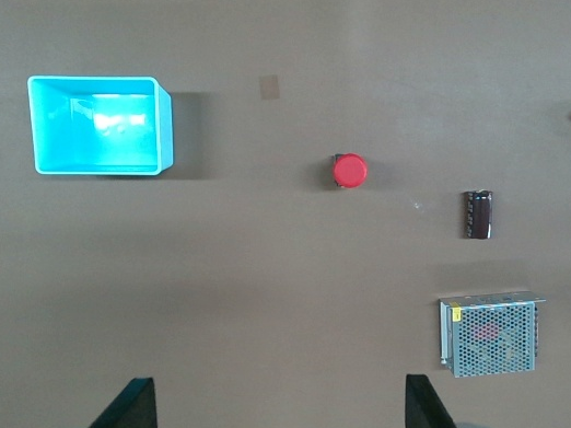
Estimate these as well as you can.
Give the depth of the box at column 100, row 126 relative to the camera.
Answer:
55.7 centimeters
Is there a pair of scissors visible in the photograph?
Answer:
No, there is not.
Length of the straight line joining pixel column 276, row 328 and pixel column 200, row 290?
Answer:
11.6 centimeters
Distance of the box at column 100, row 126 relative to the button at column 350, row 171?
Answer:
32.7 centimeters
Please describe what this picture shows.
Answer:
The picture shows a bright blue open bin, a round red-topped object, a small dark cylindrical component and a perforated metal case on a plain surface, with two dark gripper fingers at the bottom edge.
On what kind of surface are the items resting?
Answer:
The items are resting on a plain, flat, greyish-brown surface.
